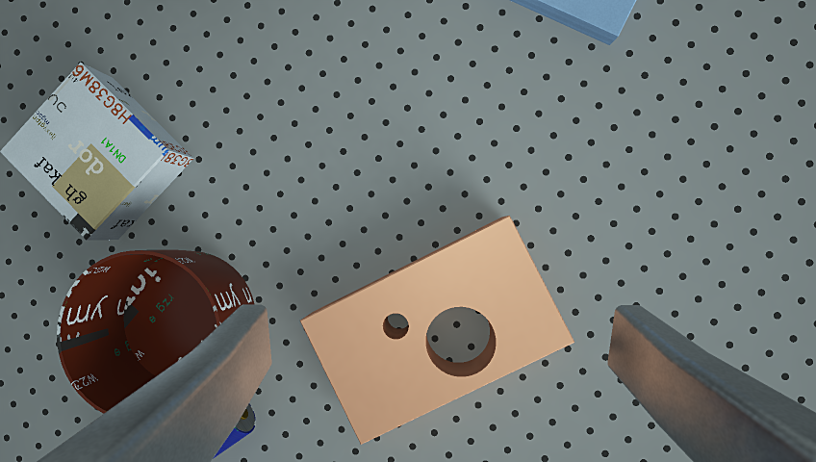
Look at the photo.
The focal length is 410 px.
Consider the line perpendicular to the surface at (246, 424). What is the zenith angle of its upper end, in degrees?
90
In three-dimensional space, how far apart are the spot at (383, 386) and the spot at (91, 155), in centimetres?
17.7
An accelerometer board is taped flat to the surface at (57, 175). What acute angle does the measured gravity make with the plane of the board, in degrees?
90
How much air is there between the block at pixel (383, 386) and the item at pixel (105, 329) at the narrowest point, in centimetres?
2.8
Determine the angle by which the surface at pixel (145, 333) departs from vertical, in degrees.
90
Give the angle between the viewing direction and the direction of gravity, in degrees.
4
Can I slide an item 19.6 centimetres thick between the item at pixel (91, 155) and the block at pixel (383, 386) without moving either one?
no
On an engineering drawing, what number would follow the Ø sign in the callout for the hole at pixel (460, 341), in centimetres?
3.2
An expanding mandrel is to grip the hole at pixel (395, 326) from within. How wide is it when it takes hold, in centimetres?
1.2
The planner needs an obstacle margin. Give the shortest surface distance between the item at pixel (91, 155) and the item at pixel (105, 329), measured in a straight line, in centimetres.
2.0
